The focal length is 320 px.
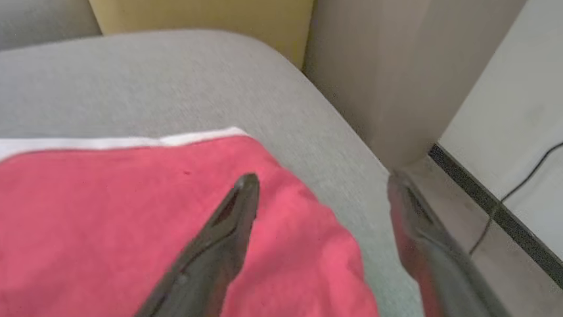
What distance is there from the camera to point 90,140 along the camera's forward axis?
9.27 inches

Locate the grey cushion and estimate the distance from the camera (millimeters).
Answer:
(160, 76), 305 millimeters

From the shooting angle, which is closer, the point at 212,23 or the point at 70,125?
the point at 70,125

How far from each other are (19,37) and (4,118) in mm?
237

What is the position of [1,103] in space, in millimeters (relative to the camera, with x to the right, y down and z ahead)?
(-209, -41, 260)

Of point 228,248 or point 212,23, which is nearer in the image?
point 228,248

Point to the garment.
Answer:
(94, 234)

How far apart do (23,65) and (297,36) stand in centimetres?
34.2

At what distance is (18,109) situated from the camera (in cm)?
25.7

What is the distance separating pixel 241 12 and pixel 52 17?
24.5 centimetres

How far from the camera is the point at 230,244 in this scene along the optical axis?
9.3 cm

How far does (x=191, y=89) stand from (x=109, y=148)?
0.09 metres

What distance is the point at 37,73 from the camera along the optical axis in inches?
11.49

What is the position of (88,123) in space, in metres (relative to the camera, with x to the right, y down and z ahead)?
(-0.139, -0.025, 0.251)

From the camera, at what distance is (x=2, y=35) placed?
1.341 ft

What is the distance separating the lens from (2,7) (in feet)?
1.41

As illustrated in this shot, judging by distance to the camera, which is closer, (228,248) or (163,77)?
(228,248)

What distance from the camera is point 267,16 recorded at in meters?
0.45

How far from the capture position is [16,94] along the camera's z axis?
0.885 ft
